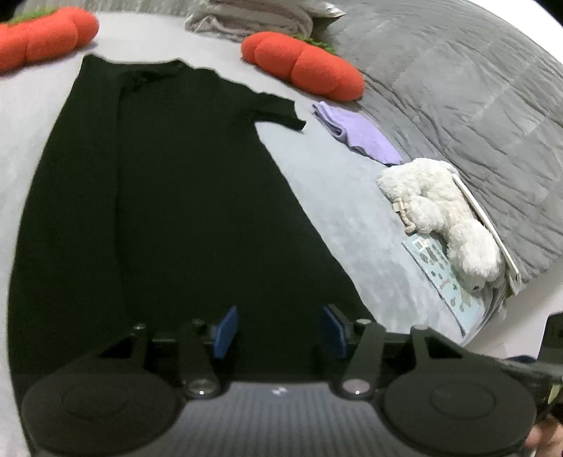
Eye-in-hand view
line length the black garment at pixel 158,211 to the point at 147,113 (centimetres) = 17.4
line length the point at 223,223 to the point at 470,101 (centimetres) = 71.9
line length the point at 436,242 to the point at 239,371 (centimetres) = 38.7
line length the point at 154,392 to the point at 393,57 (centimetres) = 99.3
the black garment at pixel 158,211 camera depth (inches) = 7.9
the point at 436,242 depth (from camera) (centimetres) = 39.0
